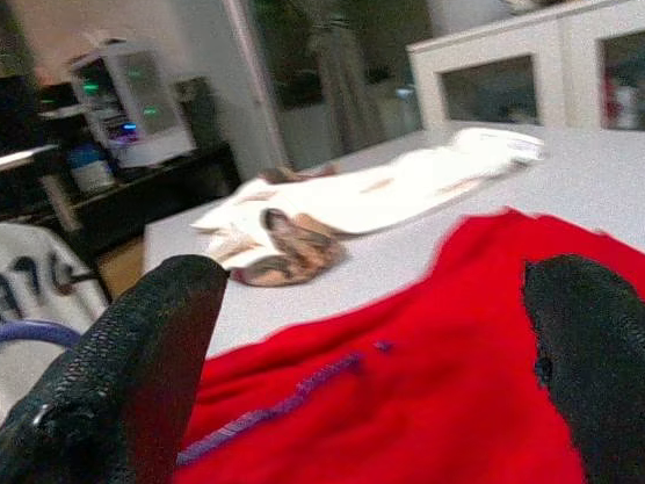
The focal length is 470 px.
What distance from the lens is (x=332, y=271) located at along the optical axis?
48.5cm

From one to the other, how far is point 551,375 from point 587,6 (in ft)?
3.63

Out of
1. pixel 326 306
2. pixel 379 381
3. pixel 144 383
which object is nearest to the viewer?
pixel 144 383

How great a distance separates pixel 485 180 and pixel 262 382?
432 millimetres

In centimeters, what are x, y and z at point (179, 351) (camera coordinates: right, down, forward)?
(-2.4, 1.8, 7.8)

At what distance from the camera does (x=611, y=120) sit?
102.3 cm

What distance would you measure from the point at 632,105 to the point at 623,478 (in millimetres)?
1205

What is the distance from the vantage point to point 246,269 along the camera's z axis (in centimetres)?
51.6

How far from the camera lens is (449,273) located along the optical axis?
0.36 metres

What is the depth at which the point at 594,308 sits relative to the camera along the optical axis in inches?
3.00

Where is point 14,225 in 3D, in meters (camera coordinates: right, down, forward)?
(-0.612, -0.033, 0.946)

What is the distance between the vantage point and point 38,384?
0.205 feet

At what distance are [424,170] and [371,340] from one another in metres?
0.41

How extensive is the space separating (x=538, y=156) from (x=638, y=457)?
2.095ft

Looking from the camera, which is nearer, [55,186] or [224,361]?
[224,361]

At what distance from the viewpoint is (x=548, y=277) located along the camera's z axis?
91mm

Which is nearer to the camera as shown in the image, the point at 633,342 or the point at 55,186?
the point at 633,342

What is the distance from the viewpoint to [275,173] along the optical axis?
0.81 metres

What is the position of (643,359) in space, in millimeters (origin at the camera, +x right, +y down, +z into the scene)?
(45, 16, 64)

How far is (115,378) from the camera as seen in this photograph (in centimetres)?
6.2

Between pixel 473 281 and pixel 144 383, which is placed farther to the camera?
pixel 473 281

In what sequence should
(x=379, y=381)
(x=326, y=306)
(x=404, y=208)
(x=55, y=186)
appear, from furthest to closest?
(x=55, y=186)
(x=404, y=208)
(x=326, y=306)
(x=379, y=381)

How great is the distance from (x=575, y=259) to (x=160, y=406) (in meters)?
0.08
